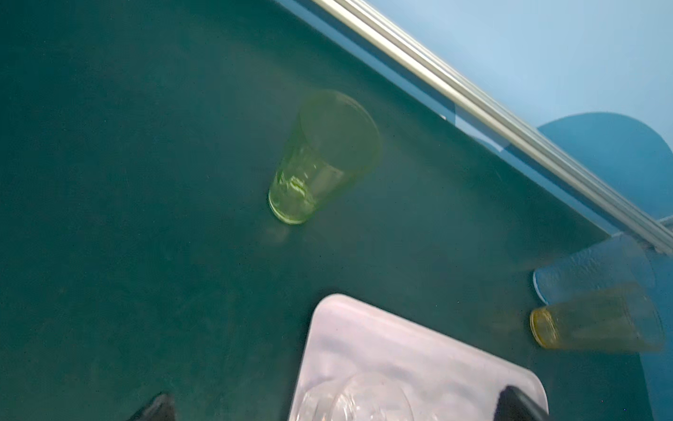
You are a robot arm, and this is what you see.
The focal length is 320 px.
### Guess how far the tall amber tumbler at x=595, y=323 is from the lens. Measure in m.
0.428 m

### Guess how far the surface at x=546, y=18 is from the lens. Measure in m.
0.465 m

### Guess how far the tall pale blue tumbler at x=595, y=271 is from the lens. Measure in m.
0.466 m

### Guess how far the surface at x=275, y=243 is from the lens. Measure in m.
0.362 m

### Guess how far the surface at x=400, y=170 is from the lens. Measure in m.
0.500 m

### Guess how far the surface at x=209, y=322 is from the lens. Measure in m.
0.304 m

